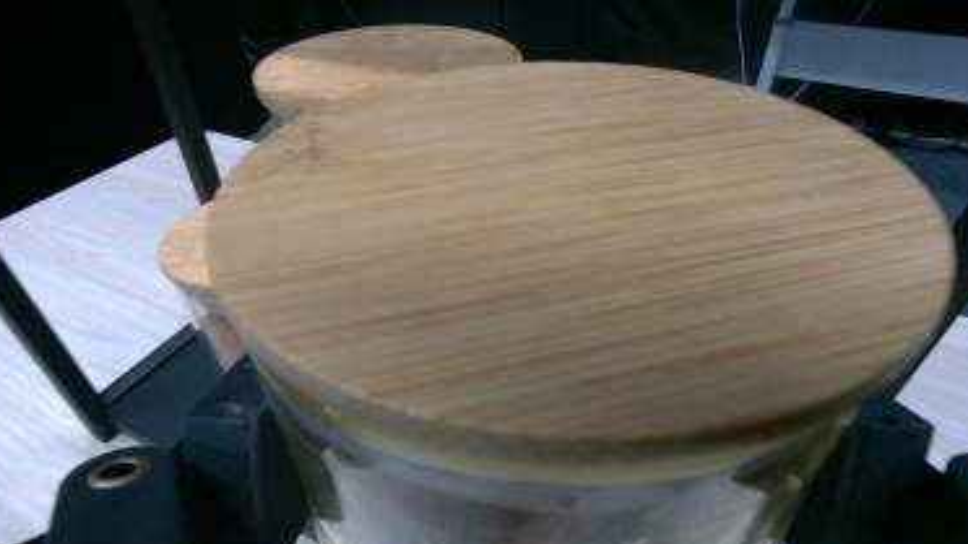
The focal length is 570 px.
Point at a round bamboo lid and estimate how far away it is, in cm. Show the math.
Position in the image: (563, 261)
Edge pixels: (212, 262), (951, 262)
Span in the image = 951 - 212 = 739 px
Real span ≈ 6.8 cm
Depth = focal length · real span / span in the image = 570 · 6.8 / 739 = 5.2 cm
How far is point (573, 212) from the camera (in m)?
0.058
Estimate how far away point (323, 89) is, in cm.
12.6
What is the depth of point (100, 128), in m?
1.134
